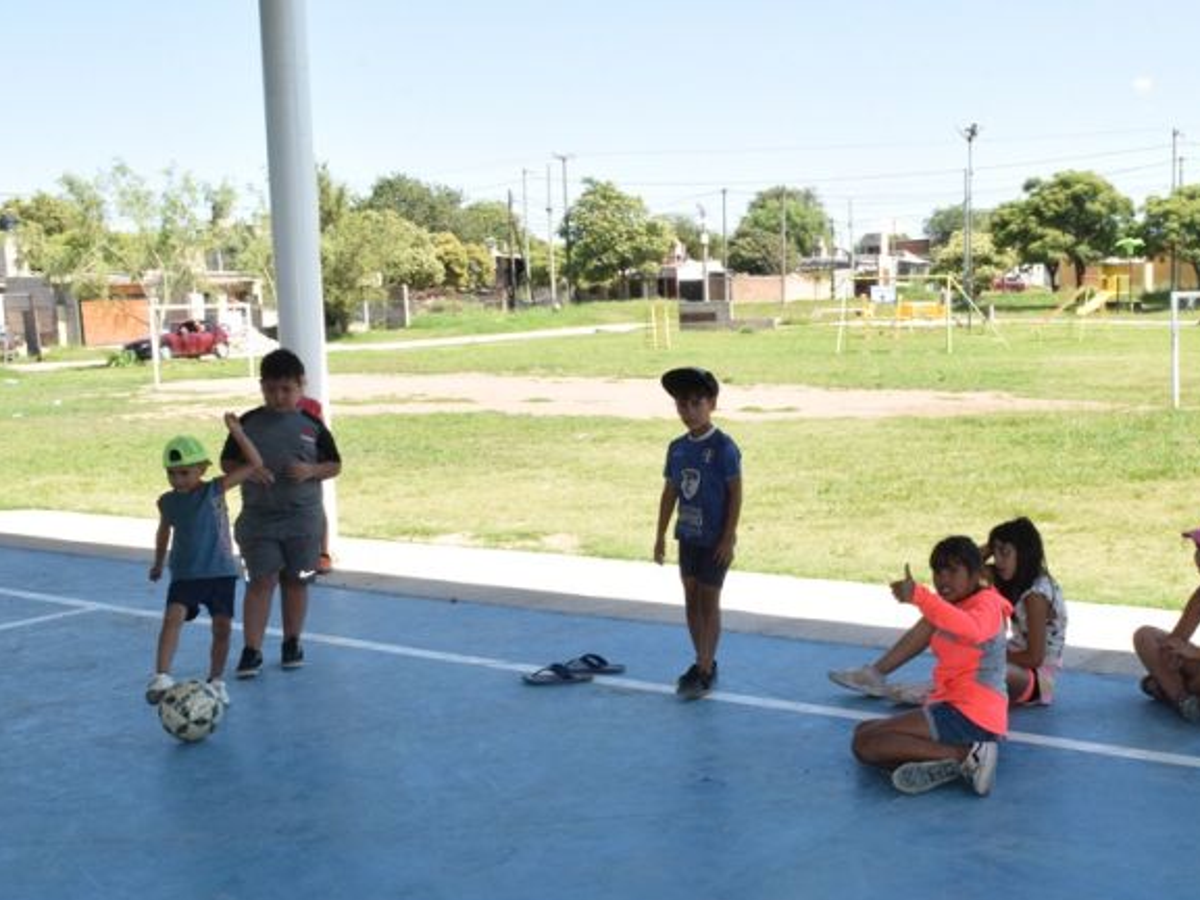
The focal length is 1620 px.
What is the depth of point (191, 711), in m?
6.766
